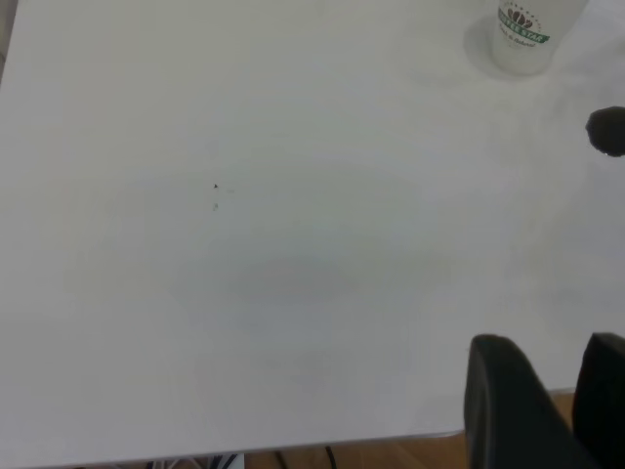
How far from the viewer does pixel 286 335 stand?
0.485 metres

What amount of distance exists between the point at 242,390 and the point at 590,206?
34.0cm

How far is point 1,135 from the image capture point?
57.7 centimetres

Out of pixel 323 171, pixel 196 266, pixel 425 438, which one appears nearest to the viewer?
pixel 425 438

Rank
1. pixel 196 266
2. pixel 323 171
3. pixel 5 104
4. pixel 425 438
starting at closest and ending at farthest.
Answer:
pixel 425 438, pixel 196 266, pixel 323 171, pixel 5 104

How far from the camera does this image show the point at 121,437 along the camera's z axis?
45.2 cm

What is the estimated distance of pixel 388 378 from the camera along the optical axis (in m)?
0.468

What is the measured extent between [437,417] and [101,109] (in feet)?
1.385

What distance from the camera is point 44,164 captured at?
561mm

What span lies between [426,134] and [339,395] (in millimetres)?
262

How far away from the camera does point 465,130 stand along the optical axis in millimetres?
573

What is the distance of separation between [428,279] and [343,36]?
0.285m

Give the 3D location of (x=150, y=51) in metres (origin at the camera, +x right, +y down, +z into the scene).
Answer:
(-0.174, -0.197, 0.623)

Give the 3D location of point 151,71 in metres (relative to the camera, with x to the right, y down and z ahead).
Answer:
(-0.169, -0.172, 0.610)

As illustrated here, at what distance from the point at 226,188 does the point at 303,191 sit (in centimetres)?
7.1

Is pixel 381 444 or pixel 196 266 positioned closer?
pixel 381 444

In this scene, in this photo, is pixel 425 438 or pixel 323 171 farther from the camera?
pixel 323 171

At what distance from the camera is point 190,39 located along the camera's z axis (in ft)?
2.066

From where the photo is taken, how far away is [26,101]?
595 millimetres

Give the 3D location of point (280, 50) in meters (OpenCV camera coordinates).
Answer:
(-0.040, -0.198, 0.622)

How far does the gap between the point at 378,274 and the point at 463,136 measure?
16.7 centimetres

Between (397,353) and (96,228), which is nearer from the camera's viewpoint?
(397,353)

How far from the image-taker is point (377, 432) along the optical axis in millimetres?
451
